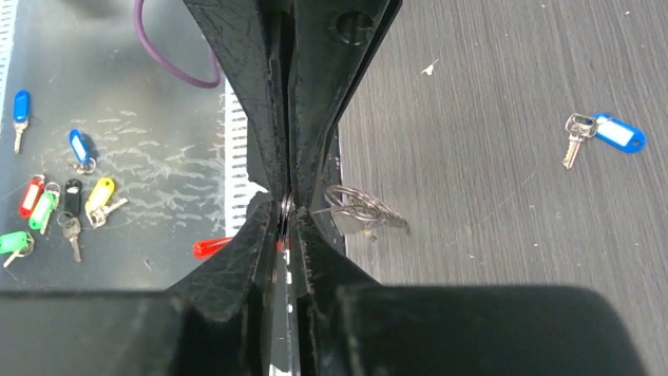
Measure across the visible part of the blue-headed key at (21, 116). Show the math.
Actual span ≈ 7.2 cm
Opposite edges: (21, 90), (21, 143)
Apparent span = 143 - 90 = 53 px
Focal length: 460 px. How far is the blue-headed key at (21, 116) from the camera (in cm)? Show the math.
Distance = focal length * actual span / apparent span = 460 * 7.2 / 53 = 62.5 cm
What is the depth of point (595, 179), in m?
0.405
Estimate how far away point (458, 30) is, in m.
0.472
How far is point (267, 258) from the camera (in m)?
0.108
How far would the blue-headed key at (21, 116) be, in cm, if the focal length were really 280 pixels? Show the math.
Distance = focal length * actual span / apparent span = 280 * 7.2 / 53 = 38.0 cm
